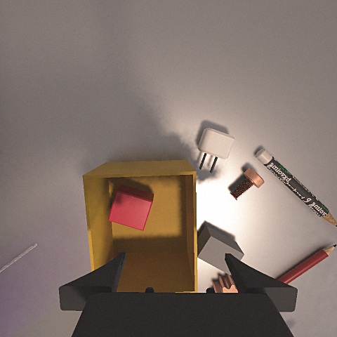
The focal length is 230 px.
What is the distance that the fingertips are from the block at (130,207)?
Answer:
8.0 cm.
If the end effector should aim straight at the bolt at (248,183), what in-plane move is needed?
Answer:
Right: 8.4 cm, then up: 3.5 cm.
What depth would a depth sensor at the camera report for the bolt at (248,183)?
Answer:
25.9 cm.
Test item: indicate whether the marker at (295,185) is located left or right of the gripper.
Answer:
Right.
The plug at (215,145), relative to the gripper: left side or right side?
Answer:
Right.
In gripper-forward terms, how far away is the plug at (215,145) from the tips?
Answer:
7.5 cm.
